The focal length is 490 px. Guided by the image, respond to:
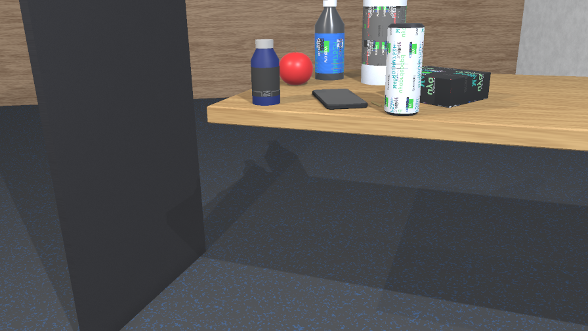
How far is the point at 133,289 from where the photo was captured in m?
1.268

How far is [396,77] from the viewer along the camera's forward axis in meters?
0.727

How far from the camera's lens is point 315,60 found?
43.03 inches

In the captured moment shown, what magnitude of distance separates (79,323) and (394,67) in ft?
2.957

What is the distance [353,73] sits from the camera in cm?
118.6

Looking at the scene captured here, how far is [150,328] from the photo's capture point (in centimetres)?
123.5

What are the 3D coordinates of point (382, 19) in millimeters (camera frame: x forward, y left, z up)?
(972, -174, 289)

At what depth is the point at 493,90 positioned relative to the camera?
93.9 centimetres

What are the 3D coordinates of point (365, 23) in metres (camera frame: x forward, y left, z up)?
(1.000, -0.145, 0.289)

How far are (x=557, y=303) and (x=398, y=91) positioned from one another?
928 mm

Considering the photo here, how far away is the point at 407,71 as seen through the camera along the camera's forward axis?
0.719m

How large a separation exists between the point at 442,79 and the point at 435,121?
111mm

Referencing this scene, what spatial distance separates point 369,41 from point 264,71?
0.287 m

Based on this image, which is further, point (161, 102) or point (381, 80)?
point (161, 102)

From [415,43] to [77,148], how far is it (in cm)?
72.8

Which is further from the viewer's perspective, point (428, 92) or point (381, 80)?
point (381, 80)

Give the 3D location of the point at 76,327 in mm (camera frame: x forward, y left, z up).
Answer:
(1245, 551, -410)

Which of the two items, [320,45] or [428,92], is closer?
[428,92]

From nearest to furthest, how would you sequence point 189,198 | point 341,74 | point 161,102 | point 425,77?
point 425,77
point 341,74
point 161,102
point 189,198

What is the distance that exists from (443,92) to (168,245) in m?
0.922

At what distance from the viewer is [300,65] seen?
3.255 ft

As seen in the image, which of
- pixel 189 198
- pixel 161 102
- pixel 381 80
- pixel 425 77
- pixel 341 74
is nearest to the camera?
pixel 425 77

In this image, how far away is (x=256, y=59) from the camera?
32.19 inches
